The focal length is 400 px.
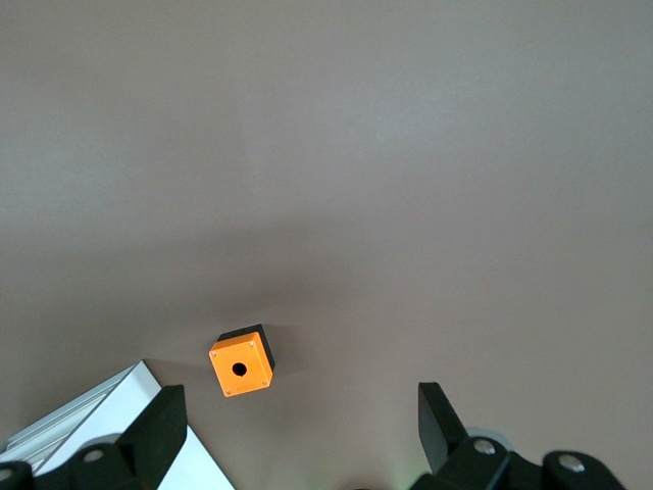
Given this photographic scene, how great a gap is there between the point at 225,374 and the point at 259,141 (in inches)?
13.73

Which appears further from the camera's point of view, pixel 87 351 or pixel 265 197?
pixel 87 351

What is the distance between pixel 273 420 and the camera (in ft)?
2.204

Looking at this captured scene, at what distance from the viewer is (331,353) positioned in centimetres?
64.4

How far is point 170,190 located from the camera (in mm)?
595

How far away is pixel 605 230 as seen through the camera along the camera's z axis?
1.943 feet

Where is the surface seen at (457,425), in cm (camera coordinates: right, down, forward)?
(3.8, 5.3, 11.7)

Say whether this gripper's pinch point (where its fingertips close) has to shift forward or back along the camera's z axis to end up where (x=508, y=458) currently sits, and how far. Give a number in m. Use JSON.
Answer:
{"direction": "back", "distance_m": 0.064}

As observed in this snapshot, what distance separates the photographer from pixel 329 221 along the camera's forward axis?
23.59 inches

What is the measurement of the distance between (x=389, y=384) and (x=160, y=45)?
2.039 feet

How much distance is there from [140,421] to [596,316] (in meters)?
0.697

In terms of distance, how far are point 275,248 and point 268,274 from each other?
0.140 feet

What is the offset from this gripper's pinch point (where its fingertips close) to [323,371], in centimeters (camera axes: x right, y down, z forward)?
(0.2, 14.6, 48.7)

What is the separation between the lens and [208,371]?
2.150 ft

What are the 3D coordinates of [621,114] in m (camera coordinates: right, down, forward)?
(0.417, -0.188, 0.557)

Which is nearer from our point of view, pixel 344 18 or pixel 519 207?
pixel 344 18

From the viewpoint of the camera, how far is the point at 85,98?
569mm

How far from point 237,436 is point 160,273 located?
12.27 inches

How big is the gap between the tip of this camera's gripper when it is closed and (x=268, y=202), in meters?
0.456

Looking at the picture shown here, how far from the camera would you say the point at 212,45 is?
551mm

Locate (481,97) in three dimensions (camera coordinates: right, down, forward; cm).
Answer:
(21.6, -21.2, 55.7)

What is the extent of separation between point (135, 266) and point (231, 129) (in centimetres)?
26.5

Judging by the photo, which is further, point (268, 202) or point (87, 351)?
point (87, 351)

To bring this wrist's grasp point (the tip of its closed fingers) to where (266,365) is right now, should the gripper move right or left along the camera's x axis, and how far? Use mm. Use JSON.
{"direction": "left", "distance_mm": 84}

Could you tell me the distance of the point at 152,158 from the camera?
58.5cm
